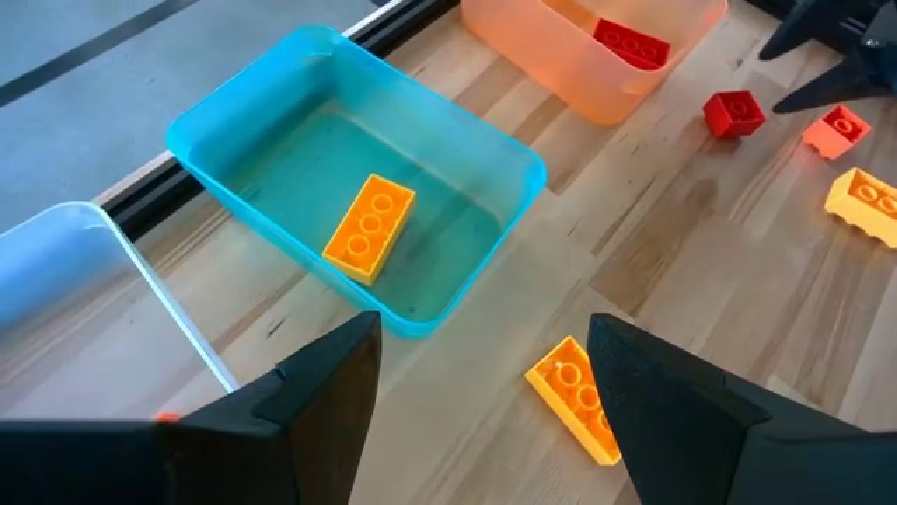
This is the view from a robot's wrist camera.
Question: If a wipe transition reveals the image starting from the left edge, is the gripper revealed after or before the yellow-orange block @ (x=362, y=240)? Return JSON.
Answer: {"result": "after"}

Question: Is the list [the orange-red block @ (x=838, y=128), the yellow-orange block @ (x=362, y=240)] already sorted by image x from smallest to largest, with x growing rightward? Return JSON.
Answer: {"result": "no"}

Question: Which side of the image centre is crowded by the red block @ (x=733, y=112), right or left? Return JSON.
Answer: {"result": "right"}

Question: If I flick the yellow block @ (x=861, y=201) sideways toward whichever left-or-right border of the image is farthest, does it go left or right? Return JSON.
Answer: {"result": "left"}

